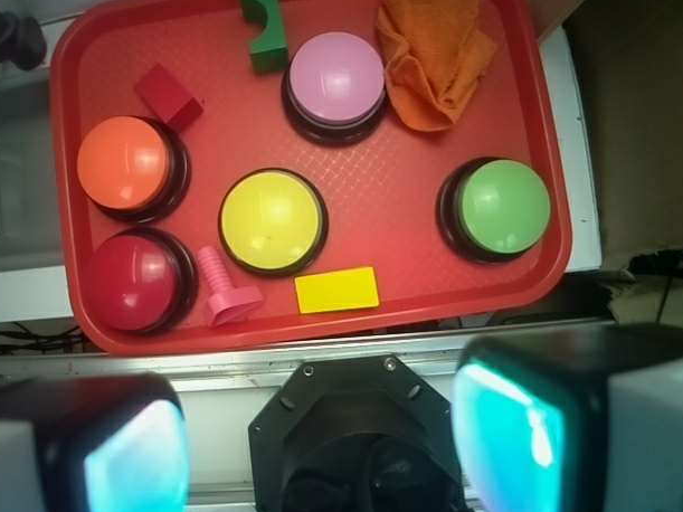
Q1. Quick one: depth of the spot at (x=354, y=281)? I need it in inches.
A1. Maybe 11.8 in.

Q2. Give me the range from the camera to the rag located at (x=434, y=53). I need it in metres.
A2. Estimated at 0.301 m.

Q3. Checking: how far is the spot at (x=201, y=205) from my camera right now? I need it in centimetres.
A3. It's 31.1 cm away.

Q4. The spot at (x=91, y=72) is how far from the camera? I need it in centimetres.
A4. The spot at (x=91, y=72) sits about 31.3 cm away.

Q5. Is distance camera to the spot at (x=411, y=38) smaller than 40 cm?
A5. Yes.

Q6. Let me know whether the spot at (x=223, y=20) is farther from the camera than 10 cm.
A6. Yes.

